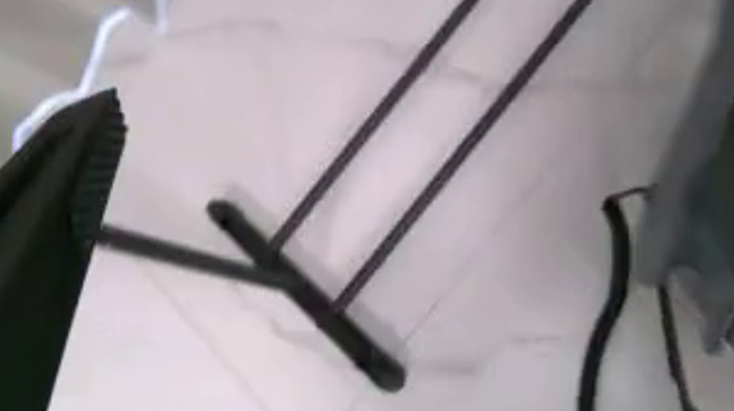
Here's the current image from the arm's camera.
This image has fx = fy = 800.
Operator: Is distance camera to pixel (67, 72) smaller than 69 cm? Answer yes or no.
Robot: no
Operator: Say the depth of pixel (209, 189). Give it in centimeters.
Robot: 125.9 cm
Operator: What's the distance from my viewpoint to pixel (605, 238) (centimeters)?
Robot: 101.8 cm
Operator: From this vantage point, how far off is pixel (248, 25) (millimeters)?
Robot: 1302 mm
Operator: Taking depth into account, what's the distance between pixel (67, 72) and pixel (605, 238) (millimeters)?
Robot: 936 mm
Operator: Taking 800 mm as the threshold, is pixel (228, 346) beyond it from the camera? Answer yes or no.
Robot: yes
